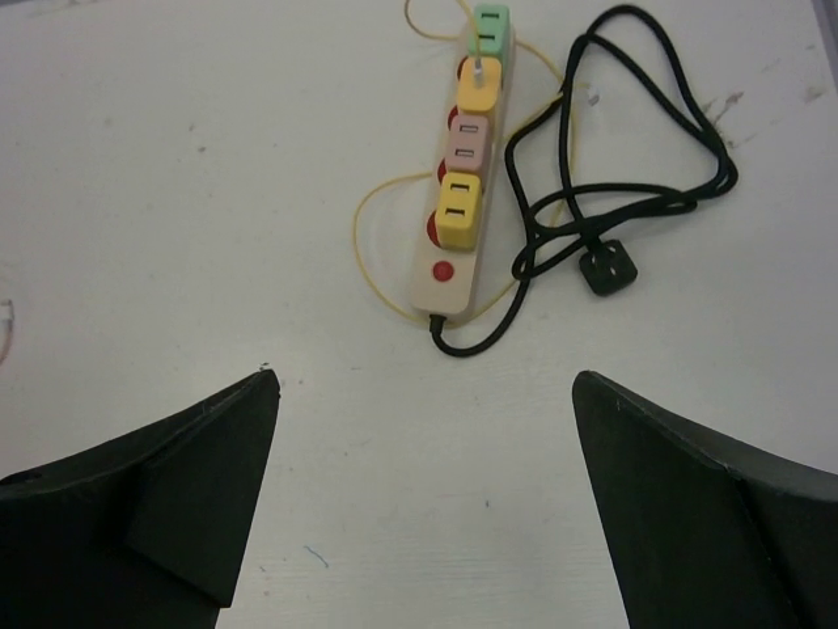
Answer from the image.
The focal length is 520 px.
Is the yellow plug @ [461, 195] sitting left or right of the fingertips?
A. left
B. right
B
Range to the yellow plug @ [461, 195]?
A. 667 millimetres
B. 173 millimetres
C. 340 millimetres
D. 88 millimetres
C
